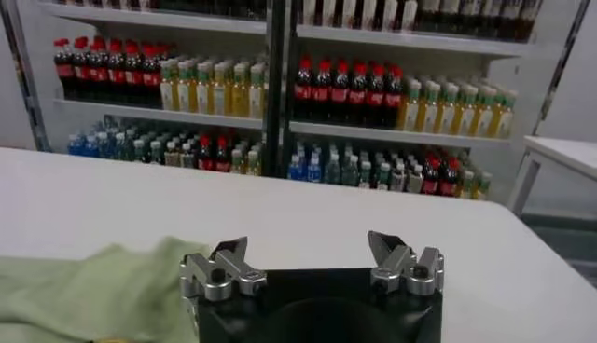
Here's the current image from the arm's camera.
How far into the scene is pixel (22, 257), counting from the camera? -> Roughly 0.348m.
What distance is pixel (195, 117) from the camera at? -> Roughly 1.254m.
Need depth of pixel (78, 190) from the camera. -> Roughly 0.481m.
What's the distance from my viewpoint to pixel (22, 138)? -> Roughly 2.050m.
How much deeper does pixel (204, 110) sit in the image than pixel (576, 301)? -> Roughly 0.926m.
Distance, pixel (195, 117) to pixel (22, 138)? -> Roughly 1.638m.
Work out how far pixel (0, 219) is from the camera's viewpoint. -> Roughly 0.402m.
